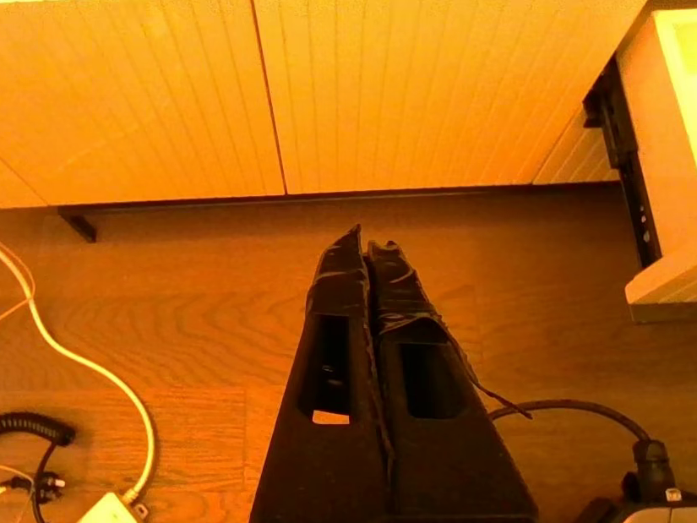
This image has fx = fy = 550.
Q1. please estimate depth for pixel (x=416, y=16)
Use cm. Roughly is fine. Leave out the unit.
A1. 45

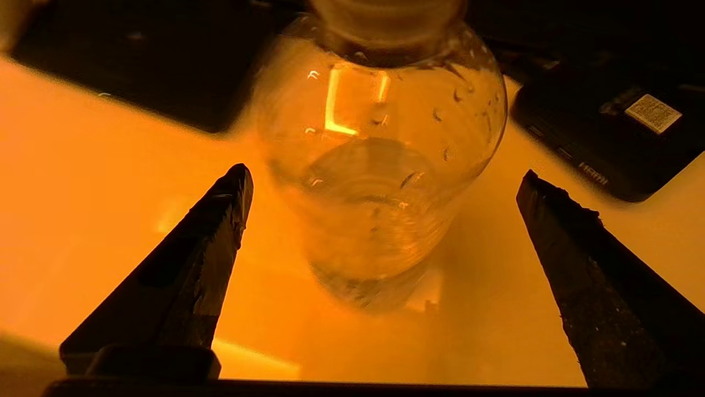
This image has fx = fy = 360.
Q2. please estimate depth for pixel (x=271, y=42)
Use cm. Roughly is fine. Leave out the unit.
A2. 28

